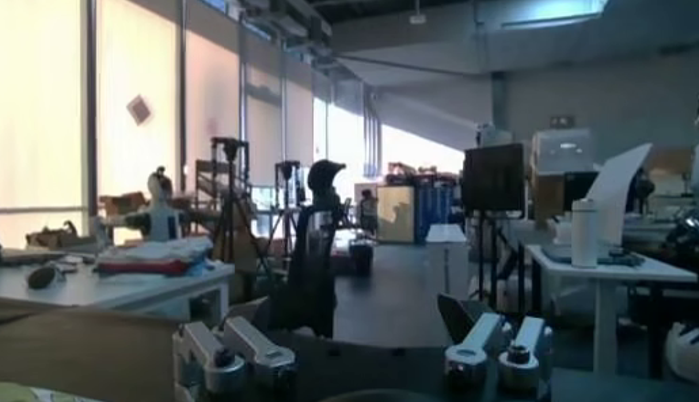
Input: Compare pixel (53, 110) with pixel (516, 40): which one is closer to the camera?
Output: pixel (53, 110)
Input: Depth reading at pixel (2, 55)? (Unit: centimetres)
Output: 337 centimetres
Input: which is deeper pixel (369, 136) or pixel (635, 306)
Output: pixel (369, 136)
Input: In this photo, does pixel (684, 69) lie less than 500 centimetres from the point the shot was taken from?
Output: no
Input: From where this photo was taken, how far away is pixel (563, 387)? (Unit: centimetres)
Output: 55 centimetres
